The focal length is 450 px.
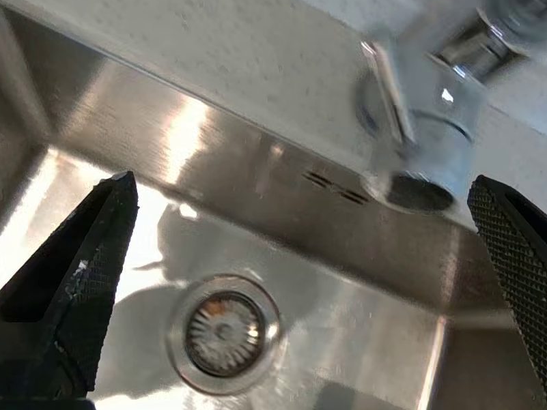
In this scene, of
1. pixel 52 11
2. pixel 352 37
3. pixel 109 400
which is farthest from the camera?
pixel 109 400

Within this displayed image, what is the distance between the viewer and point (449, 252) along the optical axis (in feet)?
1.155

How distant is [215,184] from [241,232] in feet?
0.305

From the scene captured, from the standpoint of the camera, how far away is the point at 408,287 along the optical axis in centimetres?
47.2

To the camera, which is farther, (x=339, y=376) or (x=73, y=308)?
(x=339, y=376)

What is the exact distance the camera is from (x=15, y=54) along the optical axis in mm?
295

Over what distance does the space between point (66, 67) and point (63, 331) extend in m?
0.261

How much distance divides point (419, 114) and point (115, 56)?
0.173 meters

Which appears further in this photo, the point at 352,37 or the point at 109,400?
the point at 109,400

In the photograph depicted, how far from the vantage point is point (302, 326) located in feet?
1.557

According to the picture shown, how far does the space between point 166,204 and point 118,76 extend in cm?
19.6

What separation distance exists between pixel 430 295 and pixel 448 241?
158mm

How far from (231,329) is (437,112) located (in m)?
0.322

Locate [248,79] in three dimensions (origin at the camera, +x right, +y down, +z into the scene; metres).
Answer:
(-0.016, -0.077, 0.273)

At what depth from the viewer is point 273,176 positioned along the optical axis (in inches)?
13.07

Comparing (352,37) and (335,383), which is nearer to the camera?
(352,37)

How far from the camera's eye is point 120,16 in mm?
256

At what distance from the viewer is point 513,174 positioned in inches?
12.69

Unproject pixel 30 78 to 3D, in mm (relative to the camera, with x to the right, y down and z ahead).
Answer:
(-178, -93, 321)

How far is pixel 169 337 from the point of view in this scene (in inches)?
17.15

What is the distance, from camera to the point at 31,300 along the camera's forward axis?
0.077m

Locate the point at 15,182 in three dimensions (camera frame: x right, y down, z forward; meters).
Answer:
(-0.243, -0.021, 0.413)

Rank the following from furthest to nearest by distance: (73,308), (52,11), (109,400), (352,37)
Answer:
(109,400) > (352,37) > (52,11) > (73,308)
